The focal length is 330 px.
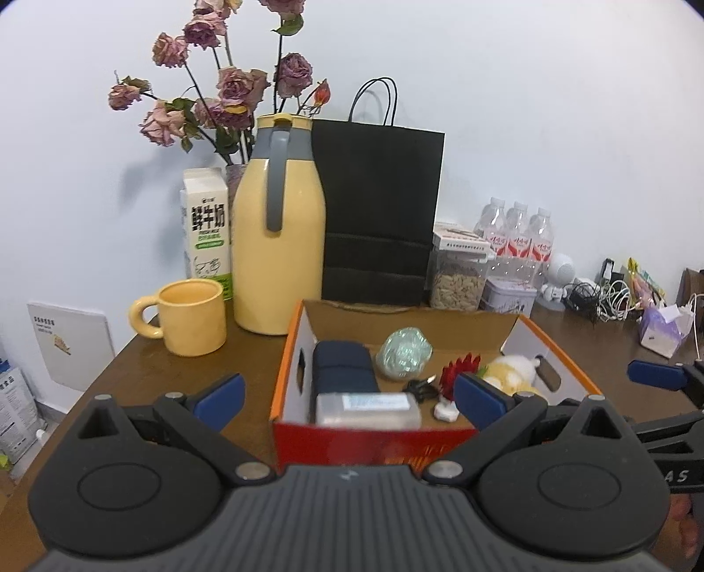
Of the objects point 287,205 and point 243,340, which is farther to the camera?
point 243,340

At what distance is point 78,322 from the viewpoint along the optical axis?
2.434 feet

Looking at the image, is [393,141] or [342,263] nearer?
[393,141]

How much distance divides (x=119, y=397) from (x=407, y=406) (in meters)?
0.319

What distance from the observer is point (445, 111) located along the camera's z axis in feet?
1.920

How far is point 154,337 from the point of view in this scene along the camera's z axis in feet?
1.332

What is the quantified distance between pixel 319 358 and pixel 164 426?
0.313m

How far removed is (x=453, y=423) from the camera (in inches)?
12.78

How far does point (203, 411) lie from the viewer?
0.331 feet

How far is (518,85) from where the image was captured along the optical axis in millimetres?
551

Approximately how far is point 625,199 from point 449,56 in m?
0.607

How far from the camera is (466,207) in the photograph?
26.17 inches

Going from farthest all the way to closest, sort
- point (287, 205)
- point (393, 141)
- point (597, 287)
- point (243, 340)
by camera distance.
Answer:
point (597, 287) → point (393, 141) → point (243, 340) → point (287, 205)

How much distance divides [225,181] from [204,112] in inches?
5.40

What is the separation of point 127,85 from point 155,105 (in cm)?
13.7

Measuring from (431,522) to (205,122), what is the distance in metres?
0.619

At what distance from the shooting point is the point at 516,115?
58.0 centimetres

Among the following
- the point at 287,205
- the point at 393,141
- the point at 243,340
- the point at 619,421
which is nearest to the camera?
the point at 619,421

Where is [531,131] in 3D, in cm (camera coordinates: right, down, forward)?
(40.8, -36.5, 59.2)

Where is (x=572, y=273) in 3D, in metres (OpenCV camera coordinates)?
(0.524, -0.047, 0.647)

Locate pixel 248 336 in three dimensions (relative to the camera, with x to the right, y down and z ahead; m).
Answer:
(-0.148, 0.062, 0.463)

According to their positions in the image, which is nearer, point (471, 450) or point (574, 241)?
point (471, 450)

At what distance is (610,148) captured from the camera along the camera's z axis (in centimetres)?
58.8
